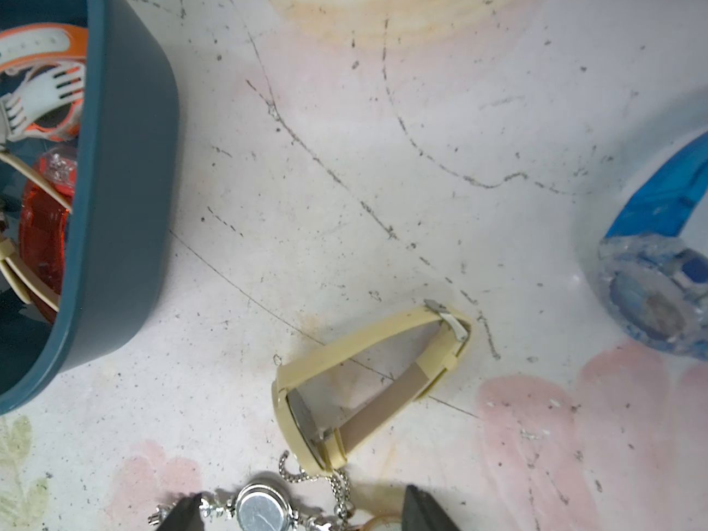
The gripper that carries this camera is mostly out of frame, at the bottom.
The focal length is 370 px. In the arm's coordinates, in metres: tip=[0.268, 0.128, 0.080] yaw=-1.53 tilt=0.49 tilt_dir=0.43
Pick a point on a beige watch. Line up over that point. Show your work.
Beige watch: pixel (329, 448)
Where the gripper would land: (327, 445)
Error right in the image ≈ 0.001 m
Error up in the image ≈ -0.002 m
Image right, in the arm's axes = (cos(yaw), sin(yaw)) = (cos(-1.53), sin(-1.53)) = (0.041, -0.999)
Image up, in the arm's axes = (-sin(yaw), cos(yaw)) = (0.999, 0.041)
Move = error right * image right + error up * image up = 0.001 * (0.041, -0.999) + (-0.002) * (0.999, 0.041) = (-0.002, -0.001) m
Target = tip + move = (0.268, 0.128) + (-0.002, -0.001) = (0.266, 0.127) m
Distance to move = sqrt((-0.002)^2 + (-0.001)^2) = 0.002 m
Lined up to begin with (within 0.02 m)? 0.002 < 0.02, so yes
